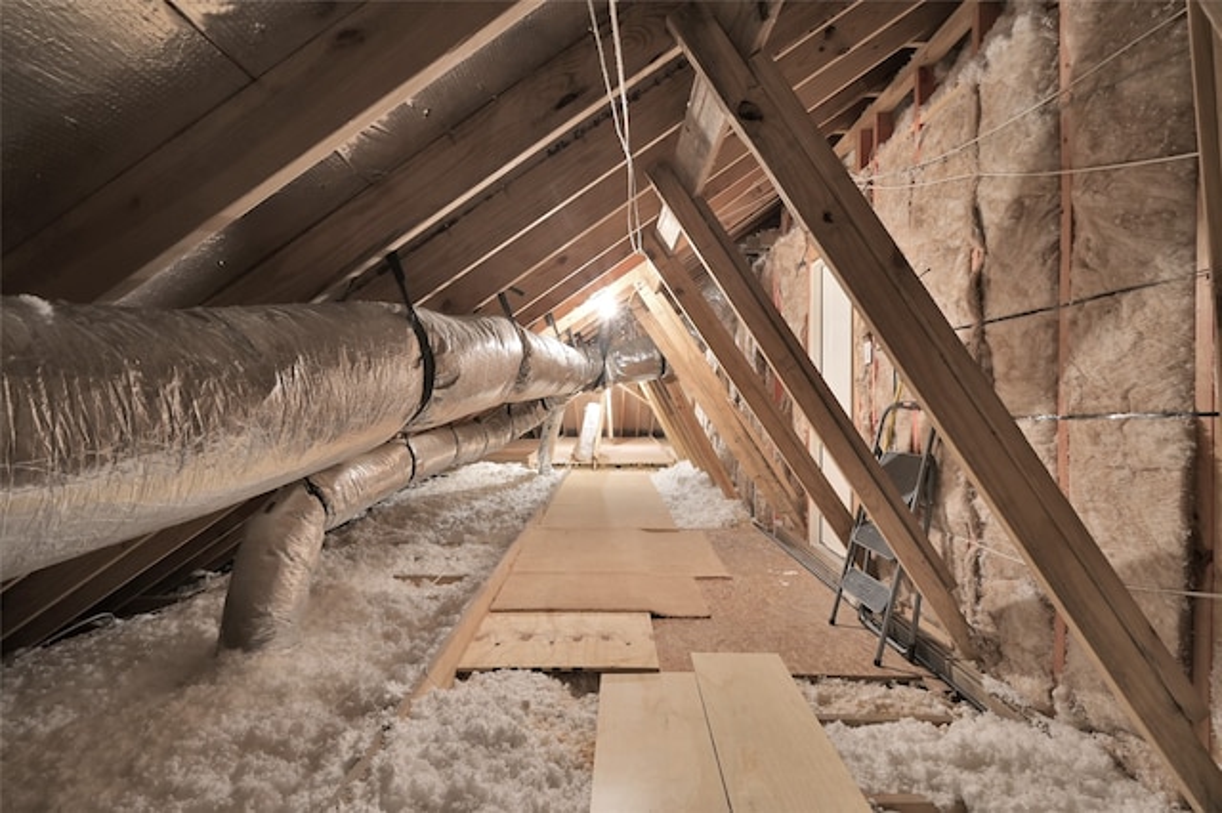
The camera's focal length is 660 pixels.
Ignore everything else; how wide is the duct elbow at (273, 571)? 1.1 ft
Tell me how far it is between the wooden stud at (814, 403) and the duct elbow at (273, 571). 8.6 ft
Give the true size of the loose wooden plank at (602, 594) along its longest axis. 3.9 ft
